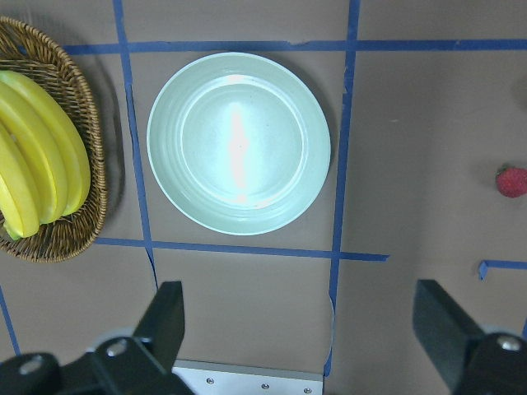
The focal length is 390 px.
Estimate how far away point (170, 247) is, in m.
0.490
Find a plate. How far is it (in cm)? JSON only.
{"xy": [239, 135], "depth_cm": 41.9}
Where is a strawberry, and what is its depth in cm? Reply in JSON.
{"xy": [511, 178], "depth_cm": 38.5}
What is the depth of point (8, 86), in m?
0.387
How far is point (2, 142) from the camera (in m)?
0.351
